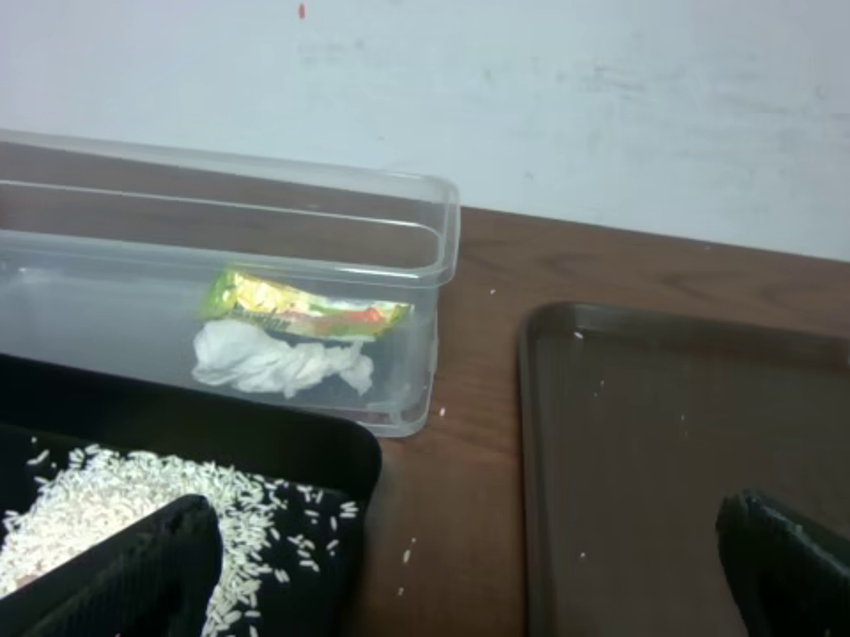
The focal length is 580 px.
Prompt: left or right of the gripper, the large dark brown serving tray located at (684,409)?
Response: Pretty sure it's right.

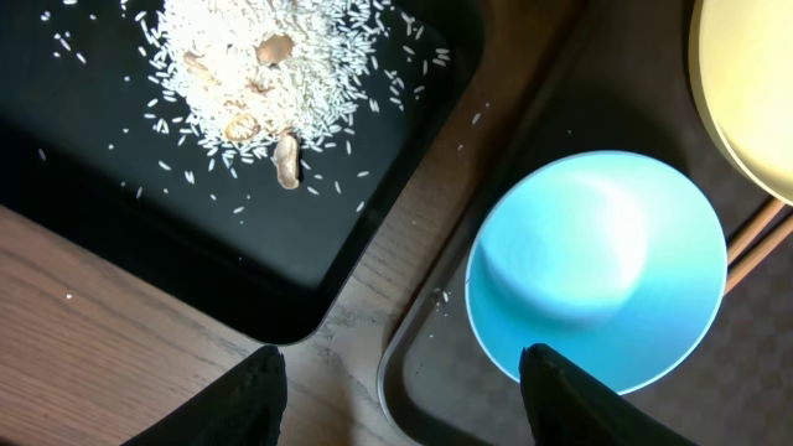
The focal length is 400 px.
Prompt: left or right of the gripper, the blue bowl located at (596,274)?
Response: Pretty sure it's right.

